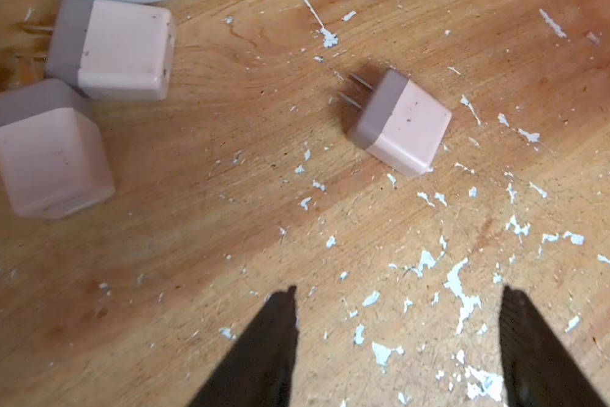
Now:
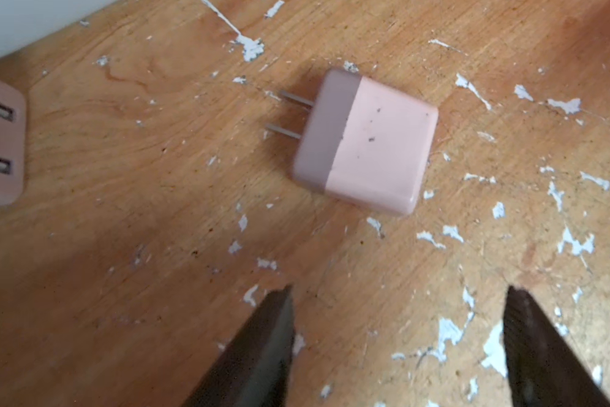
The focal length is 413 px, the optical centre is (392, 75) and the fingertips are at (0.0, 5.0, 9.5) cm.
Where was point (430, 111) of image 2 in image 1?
[447, 113]
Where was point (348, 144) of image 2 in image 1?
[394, 119]
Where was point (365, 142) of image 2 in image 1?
[404, 121]
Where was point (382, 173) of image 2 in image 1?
[412, 144]
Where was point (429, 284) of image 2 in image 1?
[420, 226]
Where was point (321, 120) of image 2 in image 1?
[379, 99]
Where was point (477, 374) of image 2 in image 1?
[440, 290]
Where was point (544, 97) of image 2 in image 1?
[516, 126]
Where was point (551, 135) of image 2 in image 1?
[516, 152]
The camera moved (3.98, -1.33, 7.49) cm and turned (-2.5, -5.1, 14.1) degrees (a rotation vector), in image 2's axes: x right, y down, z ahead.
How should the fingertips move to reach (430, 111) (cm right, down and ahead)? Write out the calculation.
Same point in image 1: (447, 113)
Lens distortion: small
Corrected for the turn = (447, 113) rotated by (2.5, 5.1, -14.1) degrees = (490, 76)
Parallax in x = 490 − 430 = 60 px
Pixels from centre = 490 − 392 = 98 px
Depth = (focal length × move right − pixels from centre × move ahead) ÷ parallax = (413 × 3.98 − 98 × 7.49) ÷ 60 = (1643.74 − 734.02) ÷ 60 = 909.72 ÷ 60 = 15.2 cm
Right of the camera = (x − centre x) × depth ÷ focal length = (430 − 392) × 15.2 ÷ 413 = 1.4 cm
Down from the camera = (y − centre y) × depth ÷ focal length = (111 − 75) × 15.2 ÷ 413 = 1.3 cm
Offset = (right, down, depth) − fingertips = (1.4, 1.3, 15.2) − (0.0, 5.0, 9.5) = (1.4, -3.7, 5.7) cm
Is that point where the fingertips would close? no
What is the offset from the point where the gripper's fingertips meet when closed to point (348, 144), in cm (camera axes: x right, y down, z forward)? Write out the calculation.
Same point in image 1: (394, 119)
Lens distortion: small
Corrected for the turn = (394, 119) rotated by (2.5, 5.1, -14.1) degrees = (439, 95)
Parallax in x = 439 − 348 = 91 px
Pixels from centre = 439 − 392 = 47 px
Depth = (focal length × move right − pixels from centre × move ahead) ÷ parallax = (413 × 3.98 − 47 × 7.49) ÷ 91 = (1643.74 − 352.03) ÷ 91 = 1291.71 ÷ 91 = 14.2 cm
Right of the camera ≈ -1.5 cm
Down from the camera ≈ 2.2 cm
Offset = (right, down, depth) − fingertips = (-1.5, 2.2, 14.2) − (0.0, 5.0, 9.5) = (-1.5, -2.8, 4.7) cm
Is that point where the fingertips would close? no
